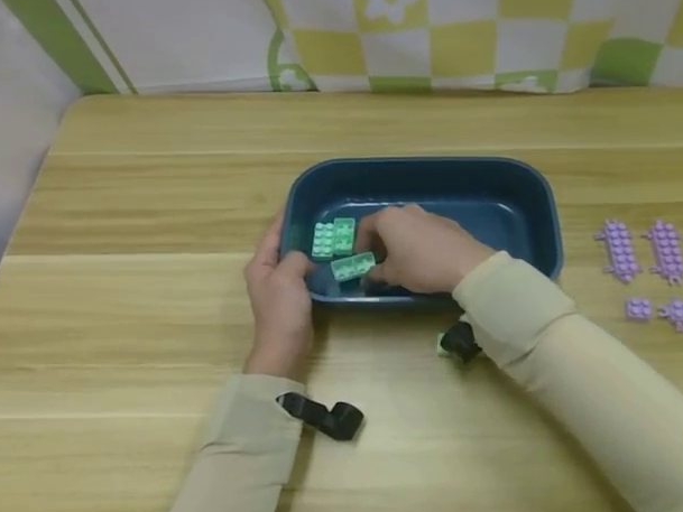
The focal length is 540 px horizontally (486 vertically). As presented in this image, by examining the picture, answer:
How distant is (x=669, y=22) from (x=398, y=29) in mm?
292

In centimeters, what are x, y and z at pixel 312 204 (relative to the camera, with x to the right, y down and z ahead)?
(-2.7, -5.5, 52.2)

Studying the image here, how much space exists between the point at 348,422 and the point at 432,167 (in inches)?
10.23

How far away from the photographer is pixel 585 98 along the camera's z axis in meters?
0.609

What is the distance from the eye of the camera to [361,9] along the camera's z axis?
1.740 feet

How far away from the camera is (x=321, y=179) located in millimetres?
513

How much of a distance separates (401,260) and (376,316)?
0.348 feet

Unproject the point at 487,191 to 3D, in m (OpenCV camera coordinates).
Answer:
(0.141, -0.069, 0.509)

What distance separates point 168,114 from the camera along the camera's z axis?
0.672 meters

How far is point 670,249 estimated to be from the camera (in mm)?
483

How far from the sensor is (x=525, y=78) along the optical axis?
23.44 inches

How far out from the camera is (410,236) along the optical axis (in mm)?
415

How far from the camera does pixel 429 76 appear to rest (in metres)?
0.600

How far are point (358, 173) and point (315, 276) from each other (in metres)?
0.116

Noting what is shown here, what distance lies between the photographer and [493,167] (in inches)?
19.31

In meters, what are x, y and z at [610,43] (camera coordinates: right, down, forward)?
(0.302, -0.266, 0.567)

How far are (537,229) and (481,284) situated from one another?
156mm
